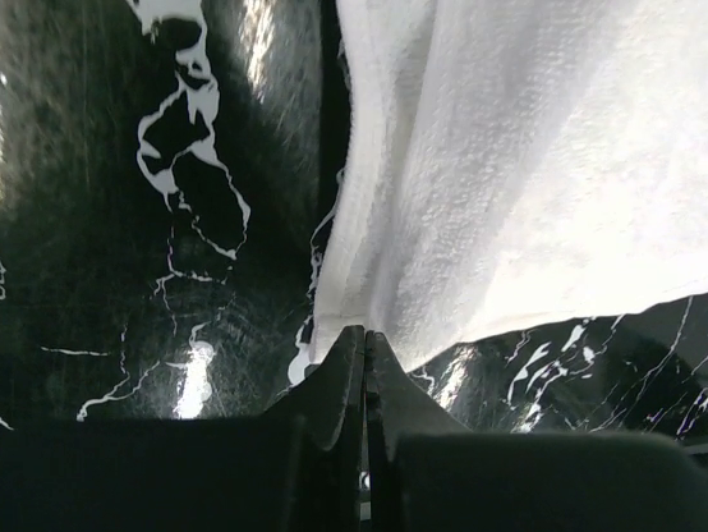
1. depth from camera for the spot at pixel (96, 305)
5.1 in.
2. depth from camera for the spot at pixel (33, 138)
4.1 in.
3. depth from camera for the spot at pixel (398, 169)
5.5 in.
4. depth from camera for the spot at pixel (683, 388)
11.2 in.
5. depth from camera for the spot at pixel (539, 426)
9.7 in.
